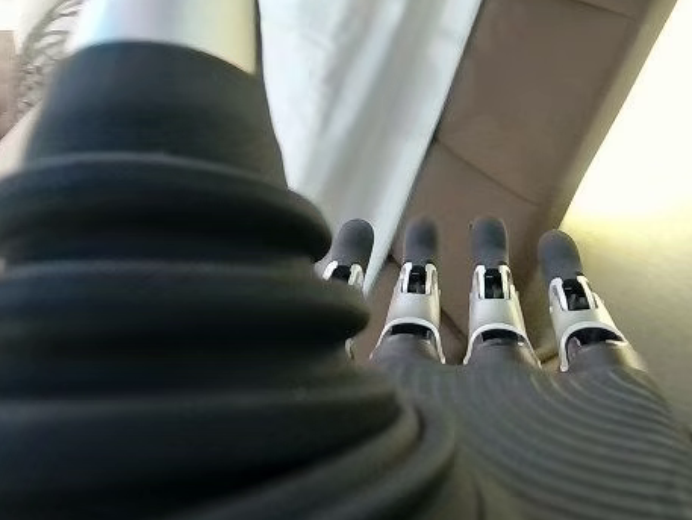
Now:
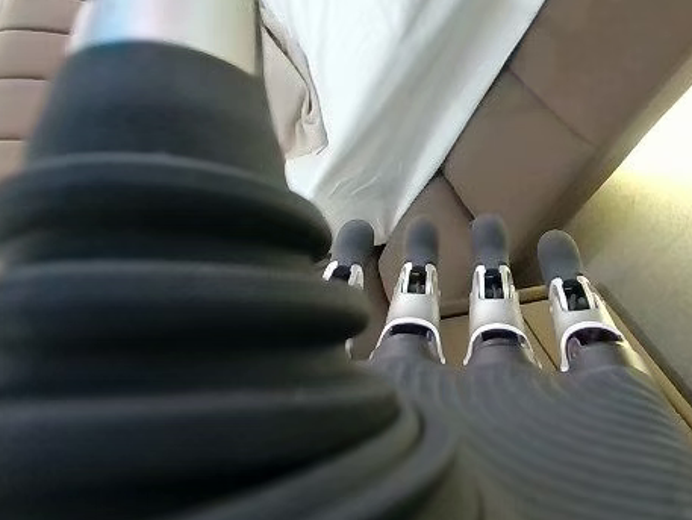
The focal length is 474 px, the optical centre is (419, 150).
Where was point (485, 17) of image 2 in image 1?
[403, 94]
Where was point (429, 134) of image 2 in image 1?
[371, 218]
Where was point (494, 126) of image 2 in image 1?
[436, 198]
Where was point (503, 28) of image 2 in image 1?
[423, 101]
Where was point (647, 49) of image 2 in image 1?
[563, 100]
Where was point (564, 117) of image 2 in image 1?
[501, 178]
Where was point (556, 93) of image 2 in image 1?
[489, 155]
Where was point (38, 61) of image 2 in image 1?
out of view
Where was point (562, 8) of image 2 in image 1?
[475, 74]
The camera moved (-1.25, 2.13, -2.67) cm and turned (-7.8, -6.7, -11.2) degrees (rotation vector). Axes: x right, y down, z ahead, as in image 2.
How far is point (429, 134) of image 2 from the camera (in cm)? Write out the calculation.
Match in image 1: (371, 218)
Lens distortion: small
Corrected for the turn = (371, 218) rotated by (7.8, 6.7, 11.2) degrees = (421, 148)
Shift in y = 148 - 134 = 14 px
Pixels from centre = 148 - 150 = -2 px
Depth = (focal length * move down - pixels from centre * move ahead) / shift = (474 * 2.13 - (-2) * (-2.67)) / 14 = (1009.62 - 5.34) / 14 = 1004.28 / 14 = 71.7 cm
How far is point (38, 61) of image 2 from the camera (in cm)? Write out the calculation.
Match in image 1: out of view, so can't triangulate
Depth: about 104.9 cm
